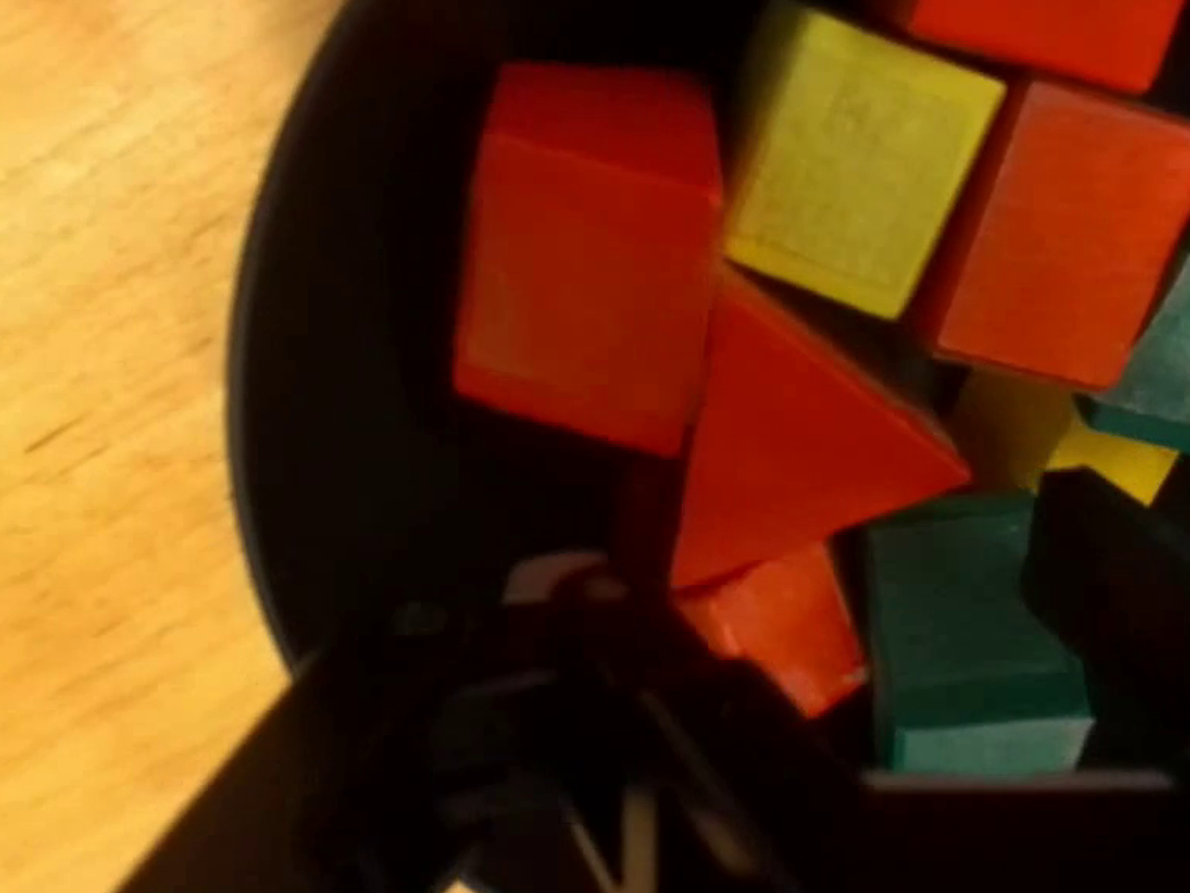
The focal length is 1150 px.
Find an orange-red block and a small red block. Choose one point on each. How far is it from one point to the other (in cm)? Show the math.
Orange-red block: pixel (1076, 232), depth ≈ 14.3 cm
Small red block: pixel (781, 623), depth ≈ 16.5 cm
Offset across the image ≈ 6.3 cm
Depth offset = 16.5 - 14.3 = 2.2 cm
Straight-line distance = √(offset across the image² + depth offset²) = √(6.3² + 2.2²) = 6.7 cm
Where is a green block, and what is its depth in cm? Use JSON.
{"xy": [978, 641], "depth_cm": 16.5}
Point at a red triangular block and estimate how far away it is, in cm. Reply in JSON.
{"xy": [804, 438], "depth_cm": 15.1}
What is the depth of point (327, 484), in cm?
14.9
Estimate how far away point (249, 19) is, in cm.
17.4
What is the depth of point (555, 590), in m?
0.124
